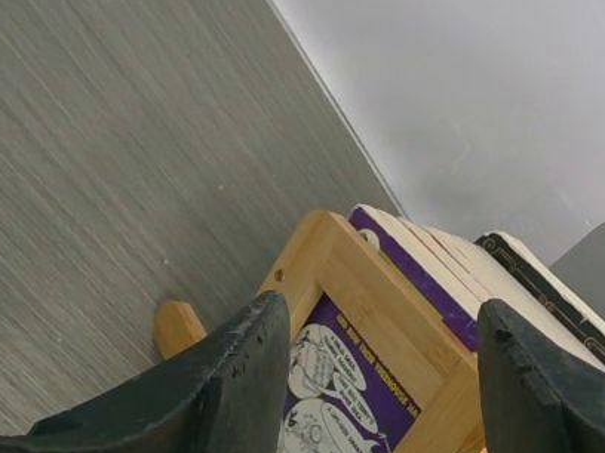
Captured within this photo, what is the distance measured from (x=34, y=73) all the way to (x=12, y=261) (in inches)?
4.40

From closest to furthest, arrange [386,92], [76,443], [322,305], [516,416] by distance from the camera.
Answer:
1. [76,443]
2. [516,416]
3. [322,305]
4. [386,92]

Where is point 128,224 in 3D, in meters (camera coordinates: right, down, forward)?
(-0.106, -0.001, 0.417)

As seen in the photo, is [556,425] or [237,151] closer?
[556,425]

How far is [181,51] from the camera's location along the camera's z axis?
474 mm

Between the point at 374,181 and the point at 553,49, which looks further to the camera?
the point at 374,181

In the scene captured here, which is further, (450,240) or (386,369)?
(450,240)

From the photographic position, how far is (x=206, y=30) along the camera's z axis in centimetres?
49.4

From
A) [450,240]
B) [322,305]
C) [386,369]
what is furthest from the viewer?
[450,240]

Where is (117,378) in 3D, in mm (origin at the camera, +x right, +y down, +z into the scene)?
(-106, 89, 391)

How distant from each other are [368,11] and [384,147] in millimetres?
130

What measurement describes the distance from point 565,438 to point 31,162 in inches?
14.46

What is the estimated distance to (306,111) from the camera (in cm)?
55.2

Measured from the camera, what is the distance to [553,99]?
497 millimetres

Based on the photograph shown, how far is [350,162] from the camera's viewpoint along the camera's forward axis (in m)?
0.58

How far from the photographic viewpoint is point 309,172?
0.54 m

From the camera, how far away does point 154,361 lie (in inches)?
16.11

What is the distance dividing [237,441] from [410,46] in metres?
0.48

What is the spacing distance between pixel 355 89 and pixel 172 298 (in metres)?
0.27

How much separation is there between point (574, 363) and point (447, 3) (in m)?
0.45

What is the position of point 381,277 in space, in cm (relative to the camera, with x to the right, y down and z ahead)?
(3.6, 2.3, 28.2)

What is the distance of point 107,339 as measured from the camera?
392mm

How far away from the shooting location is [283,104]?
1.755 feet
